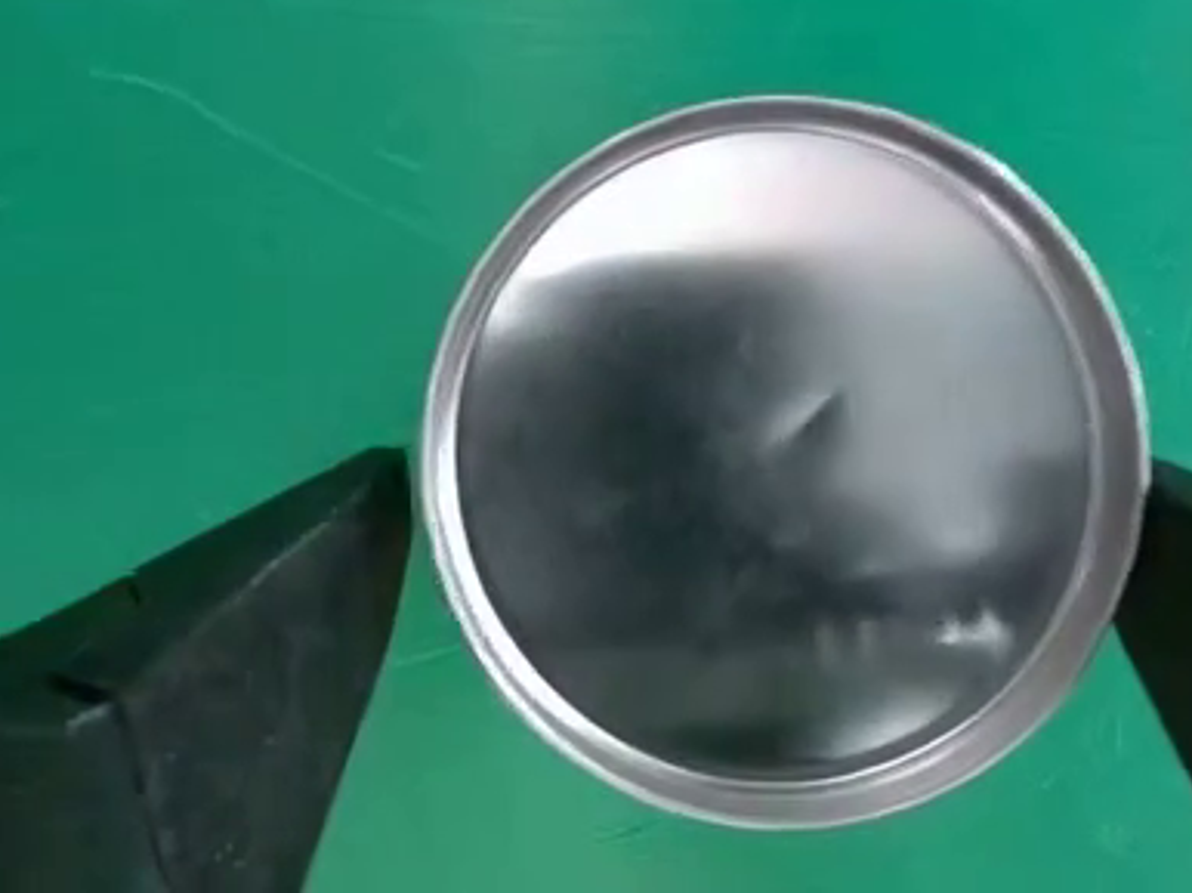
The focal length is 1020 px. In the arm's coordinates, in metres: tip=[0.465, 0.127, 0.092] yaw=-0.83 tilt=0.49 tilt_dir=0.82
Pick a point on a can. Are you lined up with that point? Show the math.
Can: at (782, 477)
Where the gripper would land: (773, 507)
Offset right in the image ≈ 0.001 m
Offset up in the image ≈ 0.003 m
Image right, in the arm's axes = (cos(yaw), sin(yaw)) = (cos(-0.83), sin(-0.83)) = (0.675, -0.738)
Image up, in the arm's axes = (-sin(yaw), cos(yaw)) = (0.738, 0.675)
Move = offset right × image right + offset up × image up = 0.001 × (0.675, -0.738) + 0.003 × (0.738, 0.675) = (0.003, 0.001) m
Goal = tip + move = (0.465, 0.127) + (0.003, 0.001) = (0.468, 0.128) m
Distance to move = √(0.003² + 0.001²) = 0.003 m
Lined up (within 0.02 m)? 0.003 < 0.02, so yes
